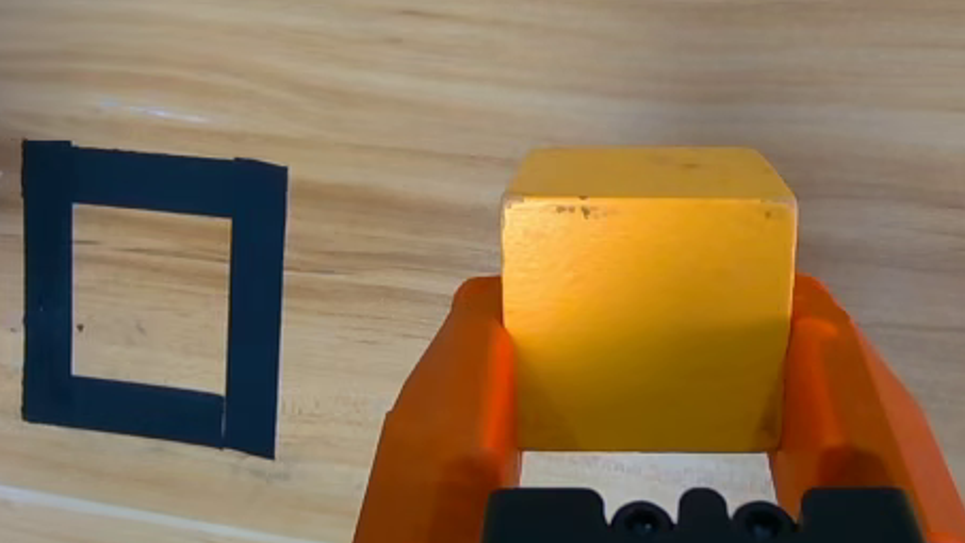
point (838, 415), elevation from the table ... 151 mm
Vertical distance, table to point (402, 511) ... 172 mm
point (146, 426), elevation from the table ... 0 mm
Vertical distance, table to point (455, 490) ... 168 mm
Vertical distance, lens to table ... 258 mm
